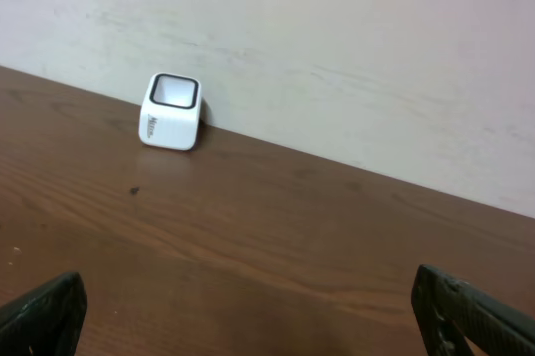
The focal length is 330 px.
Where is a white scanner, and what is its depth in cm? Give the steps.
Pixel: (171, 113)
Endpoints: (141, 106), (200, 116)
Size in the image = √((200 - 141)² + (116 - 106)²) = 60 px
Real size ≈ 8.9 cm
Depth = focal length × real size / size in the image = 330 × 8.9 / 60 = 49.0 cm
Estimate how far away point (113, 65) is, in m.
0.620
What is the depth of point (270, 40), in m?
0.540
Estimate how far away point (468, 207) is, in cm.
56.0
